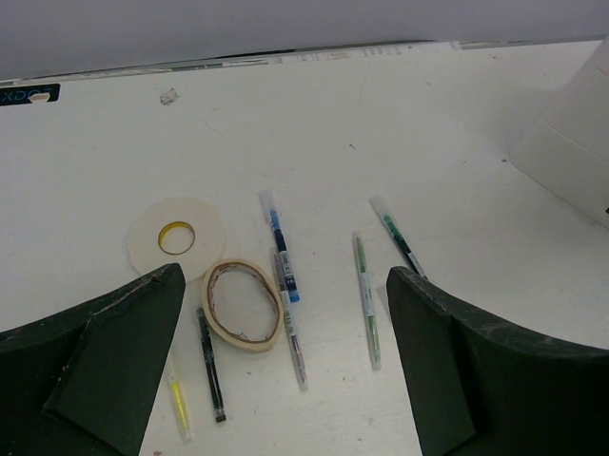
(1) How much more forward travel do the fingers need to be level with the green pen at (360, 256) (centimeters)?
Solution: 16.6 cm
(2) What is the fingertip distance to the blue pen at (271, 213) (centimeters)?
Solution: 29.7 cm
(3) The gripper must shift which way to line up with the green pen at (360, 256), left or right?
Solution: Right
(4) how far r the fingers from the masking tape at (226, 265)
Answer in centimeters.
Solution: 26.9 cm
